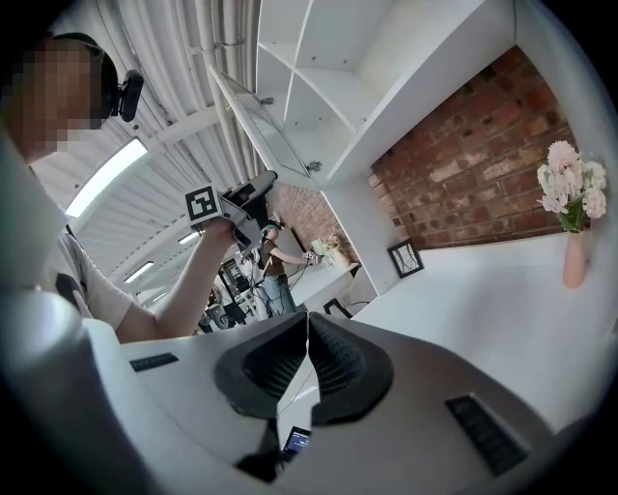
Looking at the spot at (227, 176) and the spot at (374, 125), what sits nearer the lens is the spot at (374, 125).
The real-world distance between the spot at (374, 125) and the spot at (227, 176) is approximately 299.6 cm.
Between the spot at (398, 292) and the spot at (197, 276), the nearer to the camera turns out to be the spot at (197, 276).
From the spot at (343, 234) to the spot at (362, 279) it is 42.1 cm.
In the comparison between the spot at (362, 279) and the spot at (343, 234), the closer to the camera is the spot at (362, 279).
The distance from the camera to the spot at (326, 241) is 123.5 cm.
